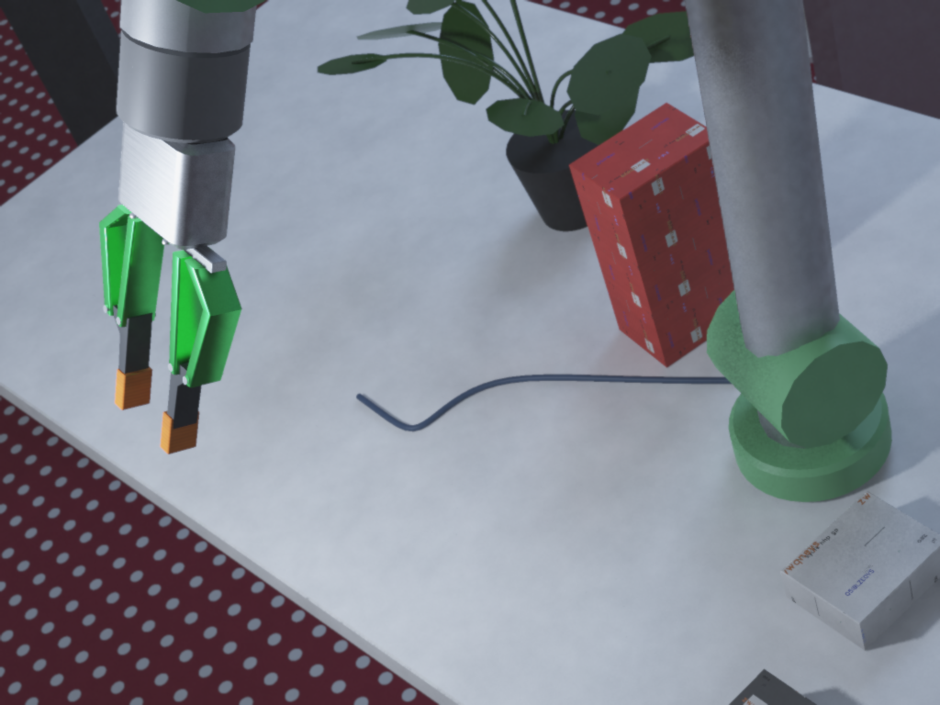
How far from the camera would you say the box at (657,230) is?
Approximately 124 centimeters.

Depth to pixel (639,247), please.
Estimated at 124 centimeters.

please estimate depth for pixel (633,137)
125 centimeters from the camera.

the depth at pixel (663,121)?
Depth: 125 centimeters.

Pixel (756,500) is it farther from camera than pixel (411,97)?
no

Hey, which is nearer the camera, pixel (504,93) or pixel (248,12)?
Pixel (248,12) is nearer.

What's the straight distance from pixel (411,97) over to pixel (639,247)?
I'd say 53 centimeters.

